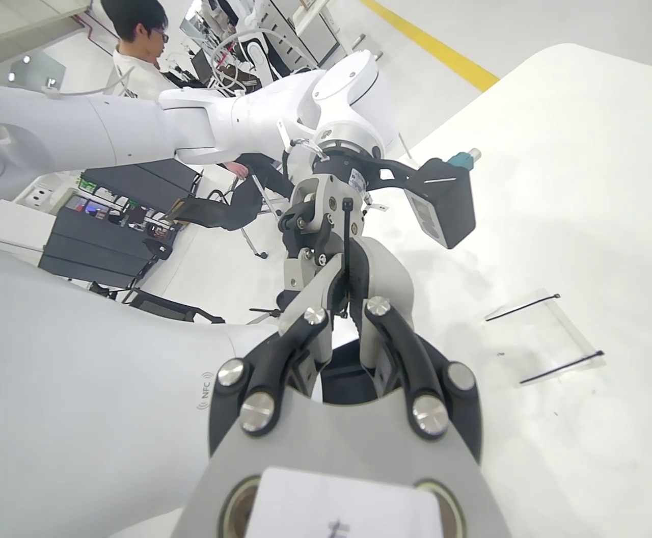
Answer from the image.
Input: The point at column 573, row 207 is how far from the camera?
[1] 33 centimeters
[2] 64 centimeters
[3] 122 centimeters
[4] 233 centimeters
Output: 1
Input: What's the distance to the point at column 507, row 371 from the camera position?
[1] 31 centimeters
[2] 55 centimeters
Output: 1
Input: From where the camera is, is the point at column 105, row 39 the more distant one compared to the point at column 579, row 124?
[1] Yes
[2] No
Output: 1
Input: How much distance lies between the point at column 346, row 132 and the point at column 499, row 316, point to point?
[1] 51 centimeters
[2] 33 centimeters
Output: 2
